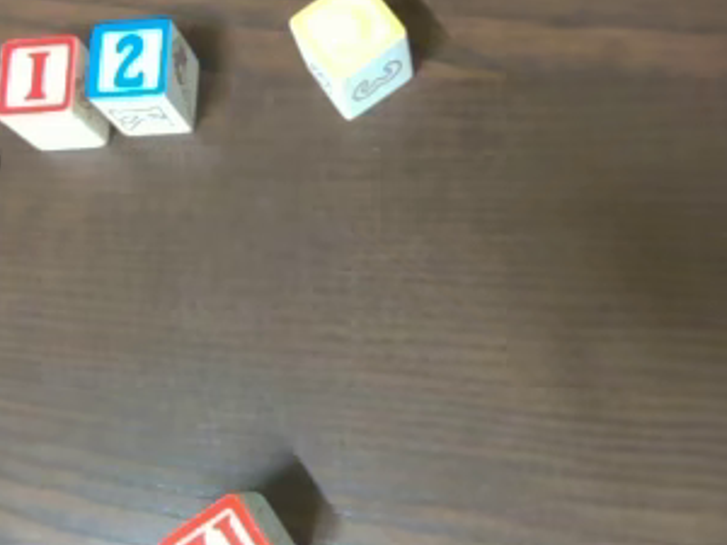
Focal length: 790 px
So the gripper opens to 8 centimeters. Is the pale block located at column 144, row 78 too wide for it? Write 1 for yes and 0 for no.
0

How far should the pale block located at column 144, row 78 move left/right, up/down and forward/back, in the camera's frame, to reach where the white block located at column 47, row 112 is?
left by 3.6 centimeters / down by 1.0 centimeters / forward by 0.7 centimeters

